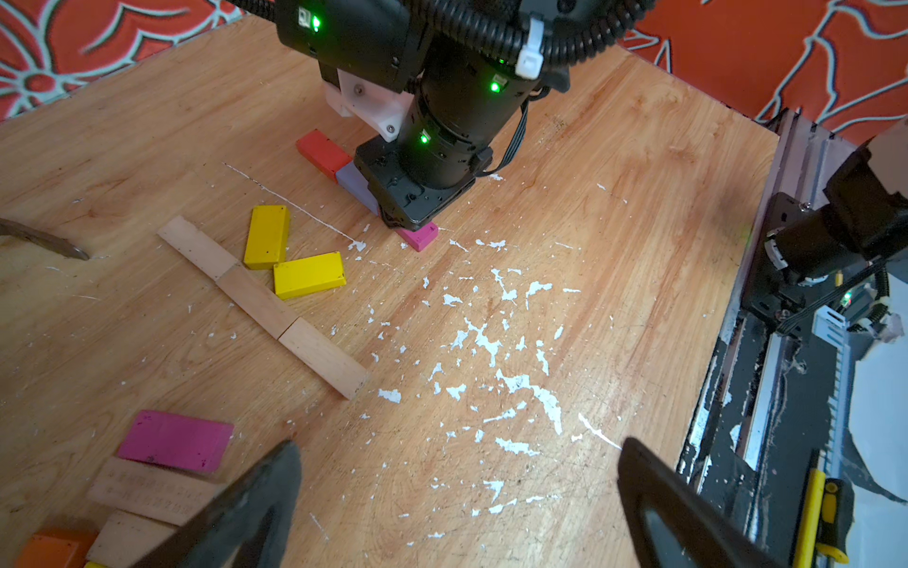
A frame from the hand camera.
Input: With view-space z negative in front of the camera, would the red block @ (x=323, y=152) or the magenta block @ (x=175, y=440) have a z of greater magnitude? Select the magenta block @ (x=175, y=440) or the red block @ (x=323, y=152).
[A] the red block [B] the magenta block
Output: [A]
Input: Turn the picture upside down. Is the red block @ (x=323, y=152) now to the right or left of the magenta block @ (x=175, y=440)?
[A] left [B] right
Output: [A]
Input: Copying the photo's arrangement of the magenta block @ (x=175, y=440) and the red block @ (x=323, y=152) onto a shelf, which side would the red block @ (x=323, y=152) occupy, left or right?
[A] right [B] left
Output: [A]
